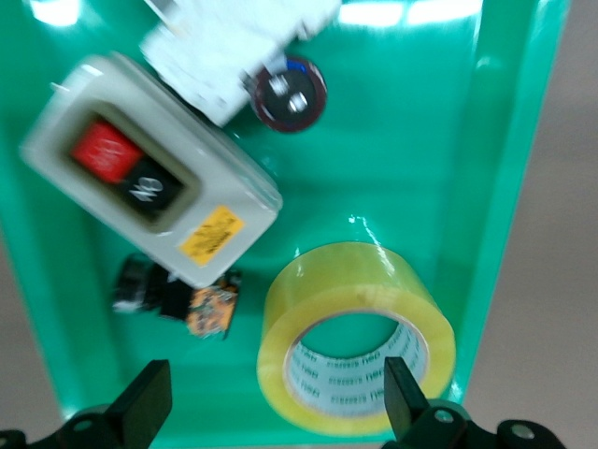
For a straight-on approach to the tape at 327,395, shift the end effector 2.7 cm right and 5.0 cm down.
